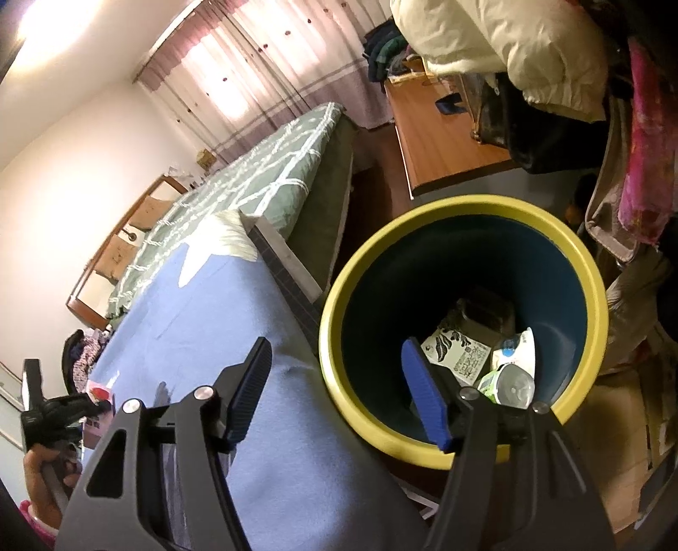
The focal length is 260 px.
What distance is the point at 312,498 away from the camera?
0.311 feet

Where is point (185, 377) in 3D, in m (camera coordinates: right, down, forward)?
(-0.142, 0.095, 0.205)

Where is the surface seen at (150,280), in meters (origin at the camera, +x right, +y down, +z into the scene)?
(-1.170, 0.016, 1.347)

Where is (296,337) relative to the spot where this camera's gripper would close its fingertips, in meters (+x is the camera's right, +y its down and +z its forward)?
(-0.033, 0.013, 0.080)

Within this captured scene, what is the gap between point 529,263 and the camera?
8.23 inches

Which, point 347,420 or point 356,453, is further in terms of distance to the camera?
point 347,420

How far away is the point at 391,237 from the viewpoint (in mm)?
261

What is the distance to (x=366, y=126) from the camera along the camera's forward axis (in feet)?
8.142

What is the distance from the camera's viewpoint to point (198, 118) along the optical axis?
8.456ft

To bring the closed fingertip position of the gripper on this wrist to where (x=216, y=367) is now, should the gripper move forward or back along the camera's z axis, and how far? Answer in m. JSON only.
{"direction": "forward", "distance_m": 0.062}

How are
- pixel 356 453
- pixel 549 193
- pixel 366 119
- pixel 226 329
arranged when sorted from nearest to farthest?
pixel 356 453 → pixel 226 329 → pixel 549 193 → pixel 366 119

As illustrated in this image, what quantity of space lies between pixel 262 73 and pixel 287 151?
1.897m

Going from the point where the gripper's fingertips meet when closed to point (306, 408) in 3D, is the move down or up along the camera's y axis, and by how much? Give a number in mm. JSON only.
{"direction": "down", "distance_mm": 42}

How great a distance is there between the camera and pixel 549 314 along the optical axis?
19.7cm

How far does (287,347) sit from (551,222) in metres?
0.242

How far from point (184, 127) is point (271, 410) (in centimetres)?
386.1

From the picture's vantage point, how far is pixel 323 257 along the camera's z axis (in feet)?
3.289

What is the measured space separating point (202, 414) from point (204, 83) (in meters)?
3.587

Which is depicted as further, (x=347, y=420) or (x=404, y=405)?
(x=404, y=405)

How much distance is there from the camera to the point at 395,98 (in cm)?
105.6

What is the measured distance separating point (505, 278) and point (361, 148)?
2.577m

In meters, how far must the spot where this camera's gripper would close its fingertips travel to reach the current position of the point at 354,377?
0.095

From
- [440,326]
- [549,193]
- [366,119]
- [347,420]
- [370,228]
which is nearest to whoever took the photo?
[347,420]

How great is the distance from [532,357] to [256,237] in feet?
1.520

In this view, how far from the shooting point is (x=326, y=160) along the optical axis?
123.2cm

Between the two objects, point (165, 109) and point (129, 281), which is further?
point (165, 109)

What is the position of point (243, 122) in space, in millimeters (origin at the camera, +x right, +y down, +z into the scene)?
(-1141, -1912, 2654)
